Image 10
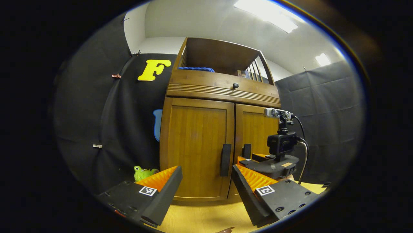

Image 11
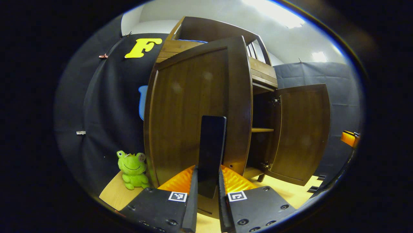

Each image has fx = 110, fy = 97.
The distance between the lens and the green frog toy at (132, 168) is 30 cm.
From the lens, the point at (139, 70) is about 59 cm away.
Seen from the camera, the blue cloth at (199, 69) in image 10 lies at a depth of 47 cm.
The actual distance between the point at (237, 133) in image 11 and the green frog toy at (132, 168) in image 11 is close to 44 cm.
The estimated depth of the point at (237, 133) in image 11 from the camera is 14 cm.
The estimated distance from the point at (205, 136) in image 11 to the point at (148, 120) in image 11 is 23 cm.
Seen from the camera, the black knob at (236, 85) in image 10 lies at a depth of 41 cm.
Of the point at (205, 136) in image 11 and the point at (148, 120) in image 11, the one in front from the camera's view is the point at (205, 136) in image 11.
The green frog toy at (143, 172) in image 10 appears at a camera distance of 38 cm.
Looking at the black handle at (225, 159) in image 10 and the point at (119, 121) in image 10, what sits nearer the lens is the black handle at (225, 159) in image 10.
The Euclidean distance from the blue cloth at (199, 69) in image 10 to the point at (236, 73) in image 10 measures 46 cm.
